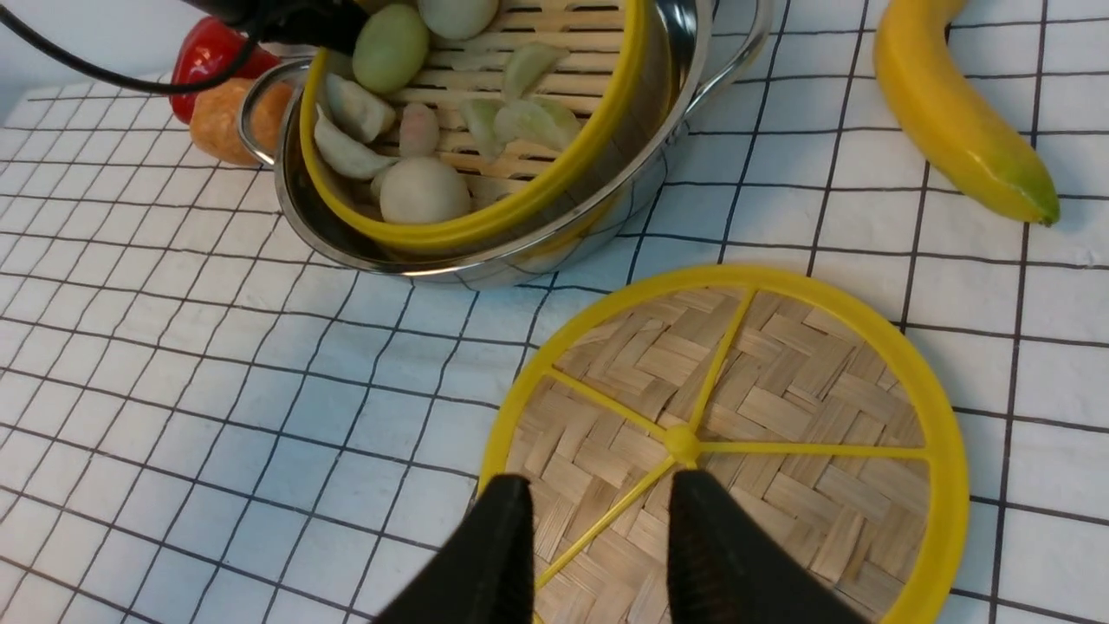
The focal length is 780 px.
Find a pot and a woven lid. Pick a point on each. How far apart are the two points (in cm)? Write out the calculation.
Pot: pixel (564, 239), depth ≈ 41.1 cm
Woven lid: pixel (818, 427), depth ≈ 34.3 cm
Gap across the image ≈ 14.3 cm
Depth gap = 41.1 − 34.3 = 6.8 cm
Straight-line distance = √(gap across the image² + depth gap²) = √(14.3² + 6.8²) = 15.8 cm
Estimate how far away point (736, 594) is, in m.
0.081
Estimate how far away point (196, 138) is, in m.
0.593
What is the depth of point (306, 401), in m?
0.487
